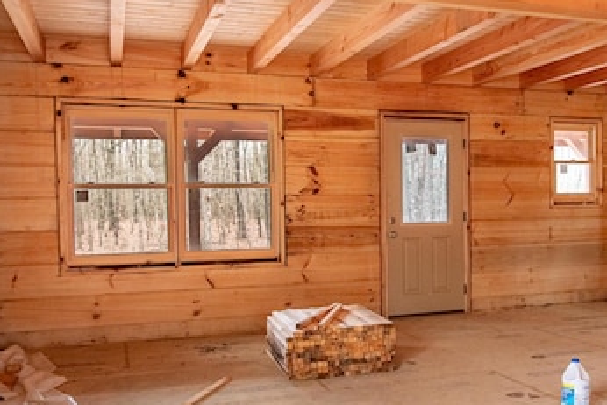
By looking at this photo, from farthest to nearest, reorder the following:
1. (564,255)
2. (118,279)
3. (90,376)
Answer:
(564,255) → (118,279) → (90,376)

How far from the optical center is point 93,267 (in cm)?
561

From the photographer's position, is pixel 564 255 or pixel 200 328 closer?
pixel 200 328

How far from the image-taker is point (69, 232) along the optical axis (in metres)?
5.57

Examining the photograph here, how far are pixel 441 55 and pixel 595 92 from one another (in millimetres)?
2237

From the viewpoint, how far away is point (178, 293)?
5.75 meters

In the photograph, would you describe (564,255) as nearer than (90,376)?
No

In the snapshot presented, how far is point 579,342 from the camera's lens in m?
5.01

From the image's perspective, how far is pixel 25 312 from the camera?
215 inches

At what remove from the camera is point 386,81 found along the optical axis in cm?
633

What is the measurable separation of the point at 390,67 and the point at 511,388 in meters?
3.07

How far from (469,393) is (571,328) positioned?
225 centimetres

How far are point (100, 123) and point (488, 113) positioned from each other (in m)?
3.68

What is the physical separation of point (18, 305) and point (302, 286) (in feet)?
7.58

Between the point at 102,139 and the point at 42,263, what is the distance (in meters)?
1.11

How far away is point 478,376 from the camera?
13.7ft

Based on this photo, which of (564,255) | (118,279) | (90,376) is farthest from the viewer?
(564,255)

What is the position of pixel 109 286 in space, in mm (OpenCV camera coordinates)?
(-1580, 700, 5620)

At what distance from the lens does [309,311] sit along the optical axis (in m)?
4.95

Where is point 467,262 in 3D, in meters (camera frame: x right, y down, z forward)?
(1.67, 0.61, 6.56)

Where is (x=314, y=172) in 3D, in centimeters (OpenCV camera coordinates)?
(12, -27, 611)

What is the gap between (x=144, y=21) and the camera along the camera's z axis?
16.5ft

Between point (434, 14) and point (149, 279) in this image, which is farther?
point (149, 279)
